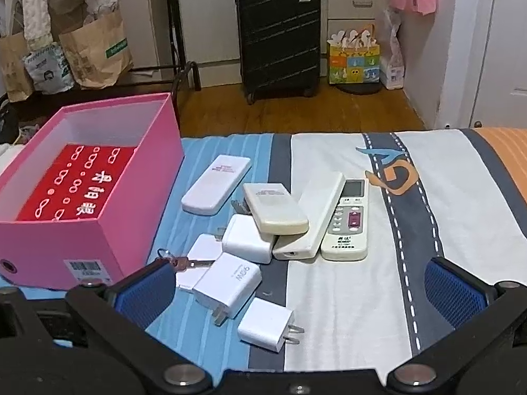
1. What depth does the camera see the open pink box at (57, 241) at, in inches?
Around 13.2 inches.
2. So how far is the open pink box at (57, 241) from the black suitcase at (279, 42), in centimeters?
roughly 145.2 centimeters
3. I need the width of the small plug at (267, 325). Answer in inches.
Looks like 1.9 inches.
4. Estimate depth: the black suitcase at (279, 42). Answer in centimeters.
162.5 centimeters from the camera.
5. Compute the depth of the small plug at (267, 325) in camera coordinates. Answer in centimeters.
Estimated at 33.5 centimeters.
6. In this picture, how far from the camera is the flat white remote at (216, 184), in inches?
Its depth is about 20.9 inches.
